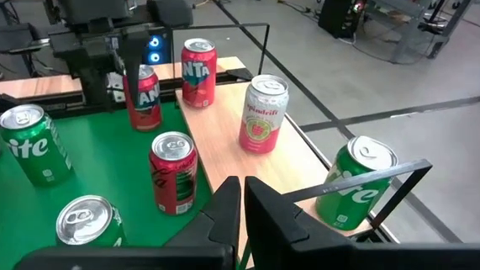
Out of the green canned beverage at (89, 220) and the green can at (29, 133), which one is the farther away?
Given the green canned beverage at (89, 220) and the green can at (29, 133), the farther one from the lens is the green can.
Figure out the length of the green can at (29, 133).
The actual length of the green can at (29, 133) is close to 0.128 m.
